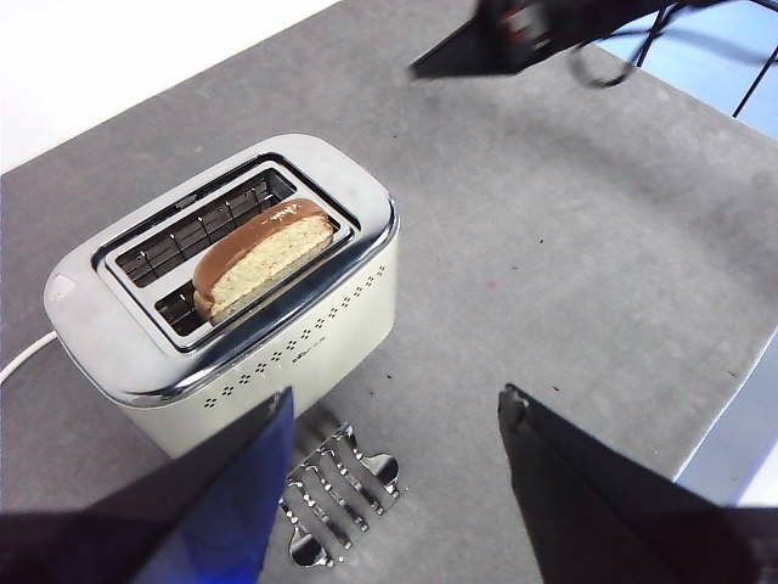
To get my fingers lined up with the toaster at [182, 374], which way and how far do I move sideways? 13.8 cm to the left.
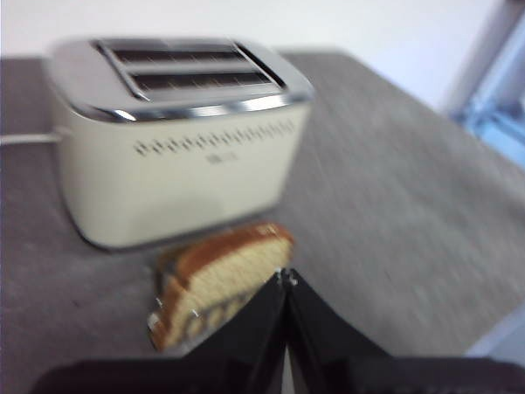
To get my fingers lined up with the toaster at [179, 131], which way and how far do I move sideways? 9.2 cm to the left.
